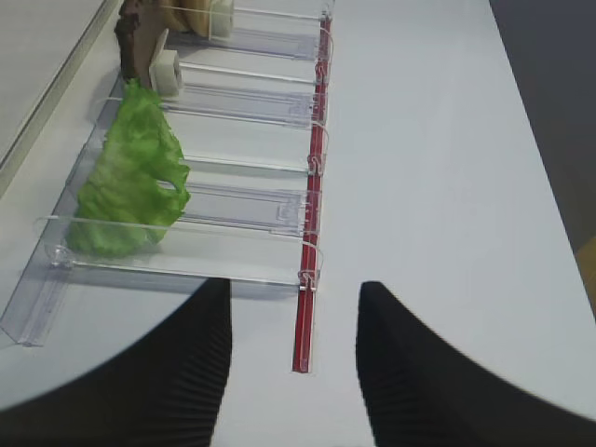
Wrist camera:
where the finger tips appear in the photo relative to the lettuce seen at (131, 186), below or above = below
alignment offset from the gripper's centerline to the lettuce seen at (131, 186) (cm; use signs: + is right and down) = -10.6, 2.5
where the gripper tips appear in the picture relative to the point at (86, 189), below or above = below
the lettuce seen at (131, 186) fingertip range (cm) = 20.2
